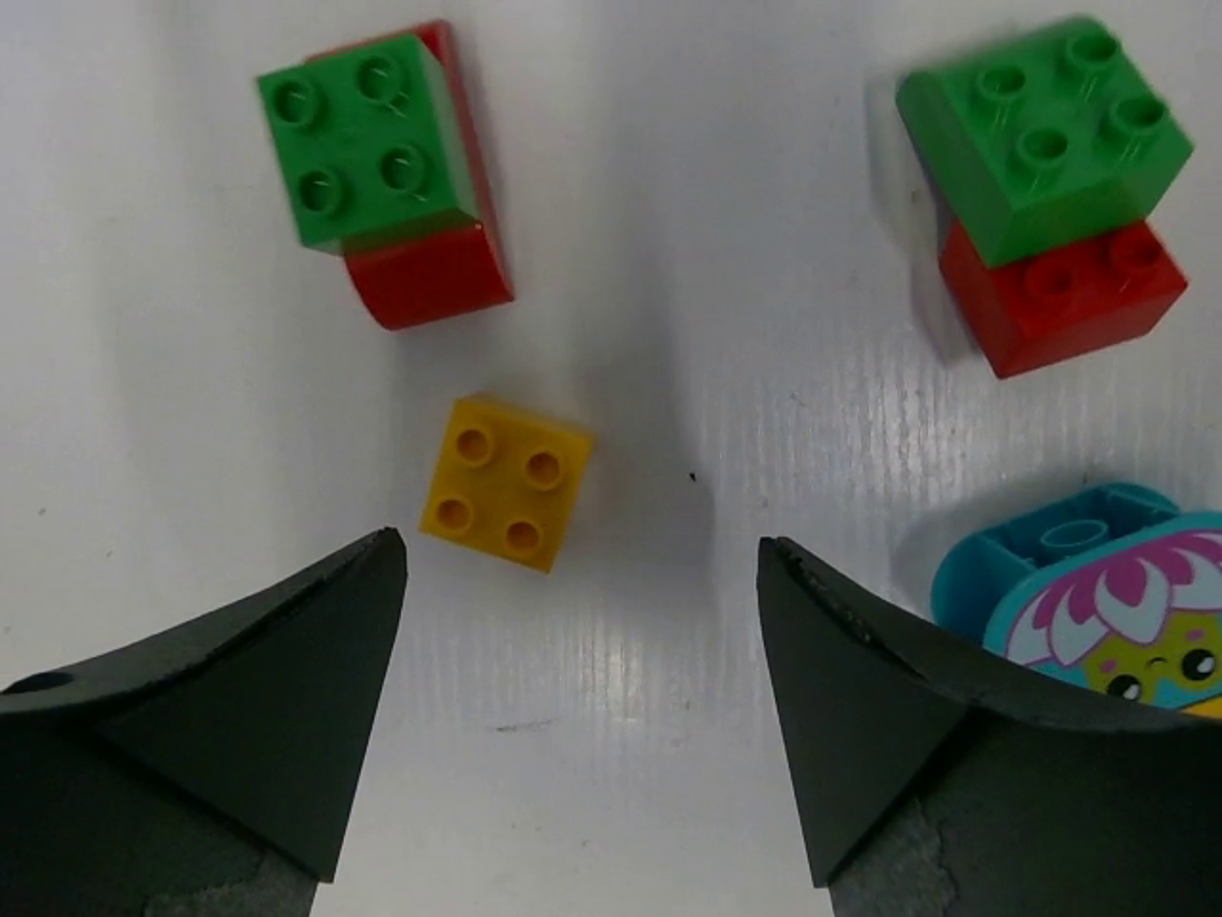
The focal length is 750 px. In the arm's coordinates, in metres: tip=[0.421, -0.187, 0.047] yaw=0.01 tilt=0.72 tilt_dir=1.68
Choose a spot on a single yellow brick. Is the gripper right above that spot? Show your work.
Single yellow brick: at (505, 482)
Spot straight below the gripper: (597, 512)
Offset right in the image ~ -0.019 m
Offset up in the image ~ 0.010 m
Image right, in the arm's axes = (cos(yaw), sin(yaw)) = (cos(0.01), sin(0.01)) = (1.000, 0.010)
Image up, in the arm's axes = (-sin(yaw), cos(yaw)) = (-0.010, 1.000)
Move = offset right * image right + offset up * image up = -0.019 * (1.000, 0.010) + 0.010 * (-0.010, 1.000) = (-0.019, 0.010) m
Goal = tip + move = (0.421, -0.187) + (-0.019, 0.010) = (0.402, -0.177) m
Distance to move = sqrt((-0.019)**2 + 0.010**2) = 0.021 m
Lined up (within 0.02 m)? 0.021 >= 0.02, so no
